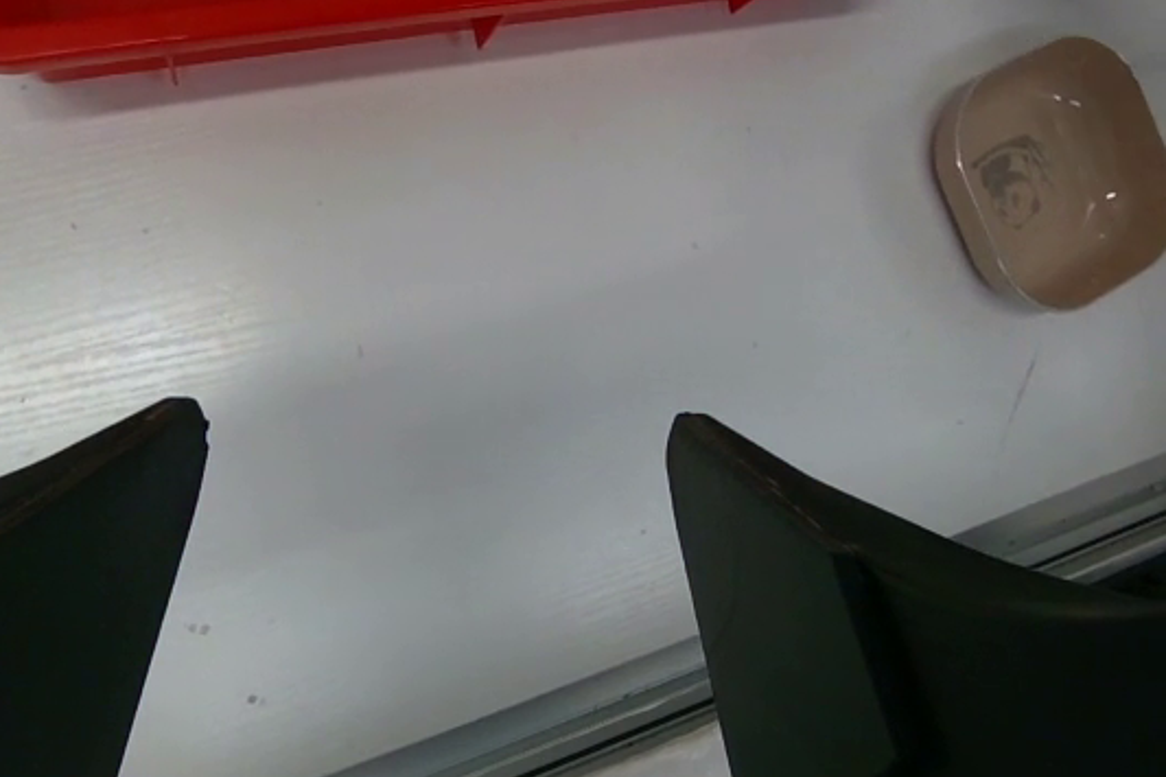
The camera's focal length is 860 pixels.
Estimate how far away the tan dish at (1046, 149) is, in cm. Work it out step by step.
Real span ~ 14.5 cm
Edge pixels: (1007, 63), (1108, 291)
Span in pixels = sqrt((1108 - 1007)**2 + (291 - 63)**2) = 249 px
Depth = focal length * real span / span in pixels = 860 * 14.5 / 249 = 50.1 cm
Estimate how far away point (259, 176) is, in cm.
39.8
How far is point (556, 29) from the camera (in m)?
0.440
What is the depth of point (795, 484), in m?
0.104
